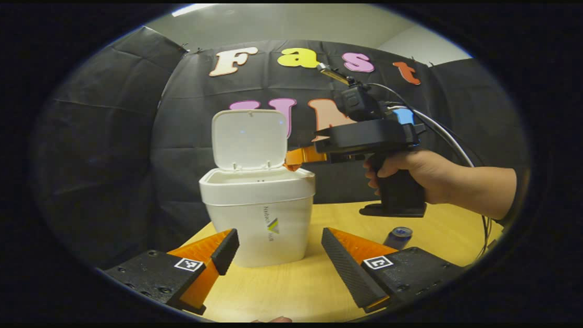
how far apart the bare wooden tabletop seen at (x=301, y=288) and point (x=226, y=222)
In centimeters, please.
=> 23.3 cm.
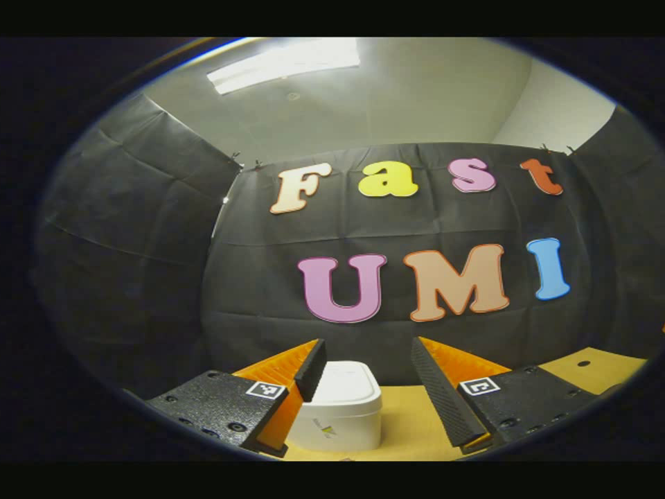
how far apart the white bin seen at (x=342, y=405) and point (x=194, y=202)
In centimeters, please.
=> 97.8 cm.
